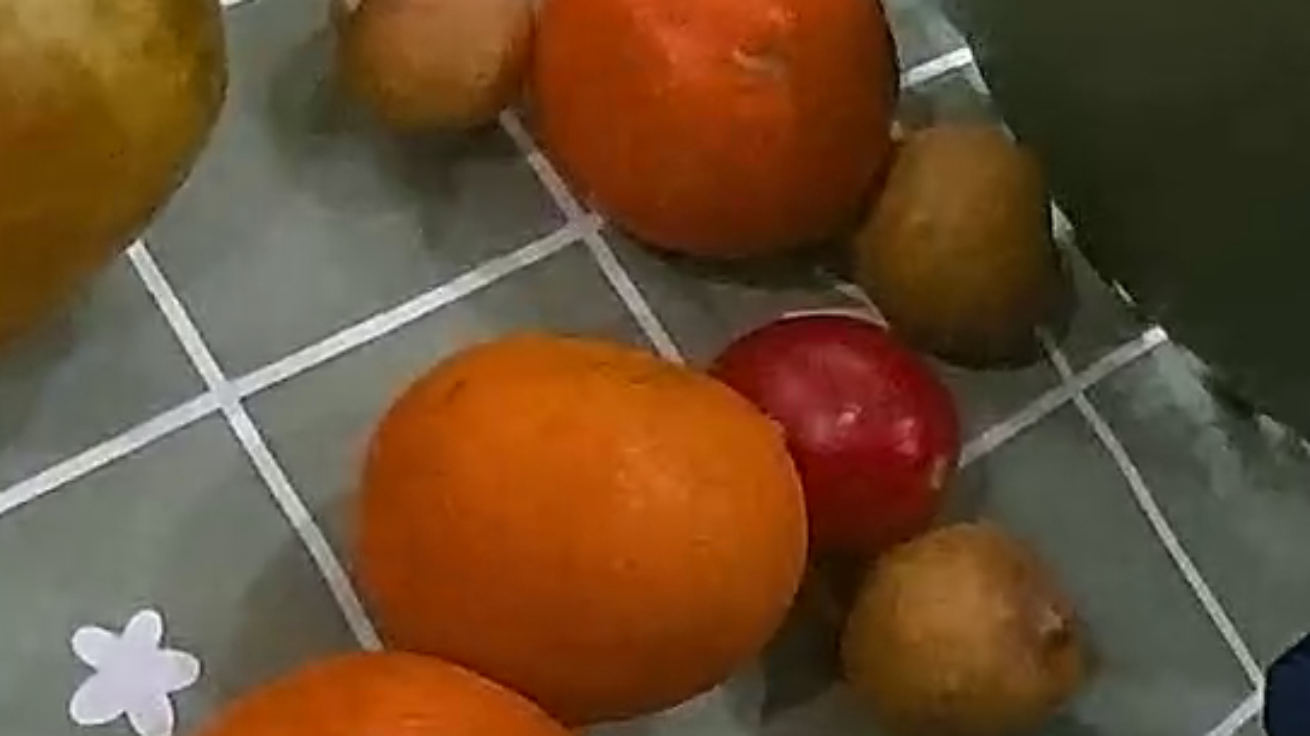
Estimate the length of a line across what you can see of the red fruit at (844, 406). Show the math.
True size ≈ 2.7 cm
Endpoints: (797, 315), (913, 540)
Size in the image = √((913 - 797)² + (540 - 315)²) = 253 px
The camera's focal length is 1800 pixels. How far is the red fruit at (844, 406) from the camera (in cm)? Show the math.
Depth = focal length × true size / size in the image = 1800 × 2.7 / 253 = 19.2 cm
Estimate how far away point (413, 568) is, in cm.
16.5
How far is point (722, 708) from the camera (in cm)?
19.6
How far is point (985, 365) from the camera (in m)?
0.219
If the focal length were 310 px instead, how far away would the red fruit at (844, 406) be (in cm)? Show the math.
Depth = focal length × true size / size in the image = 310 × 2.7 / 253 = 3.3 cm
